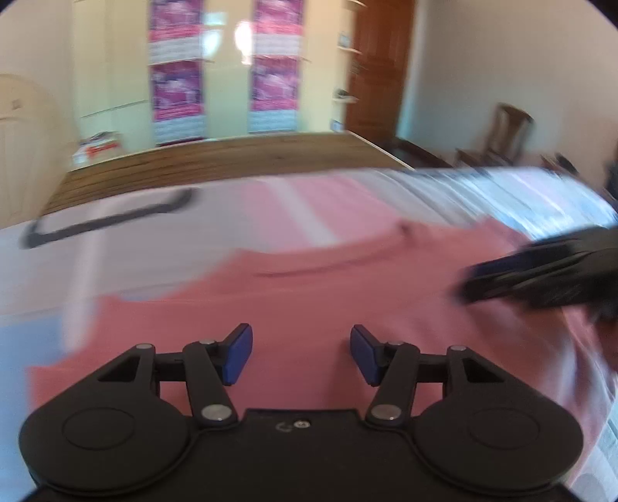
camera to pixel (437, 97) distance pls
Around 2505 mm
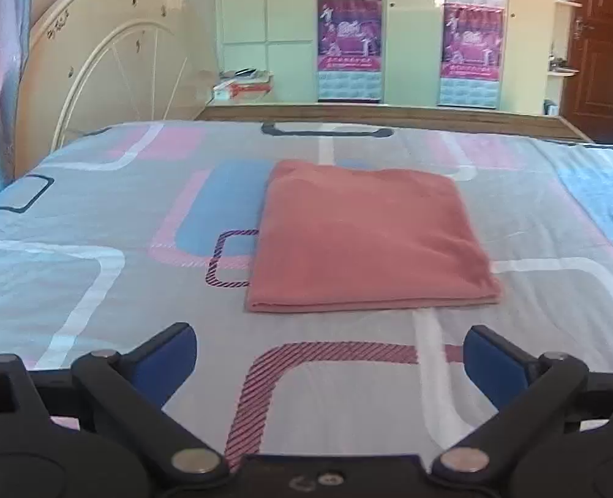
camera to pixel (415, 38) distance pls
Around 2507 mm
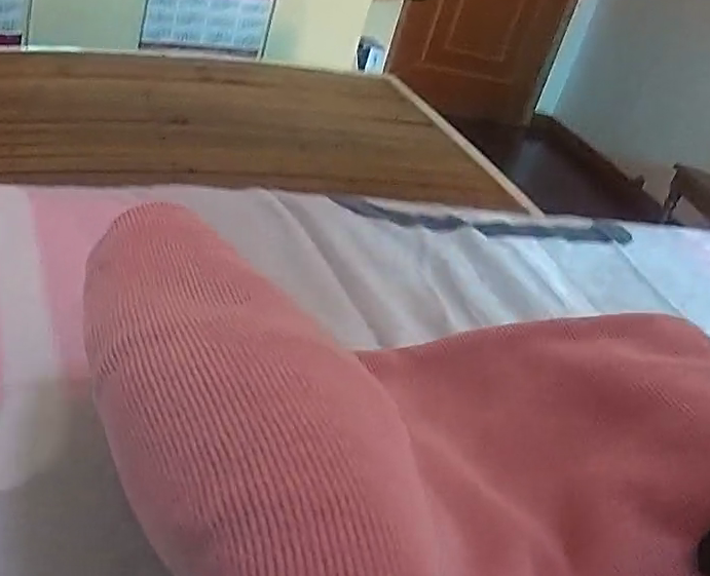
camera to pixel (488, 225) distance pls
Around 519 mm
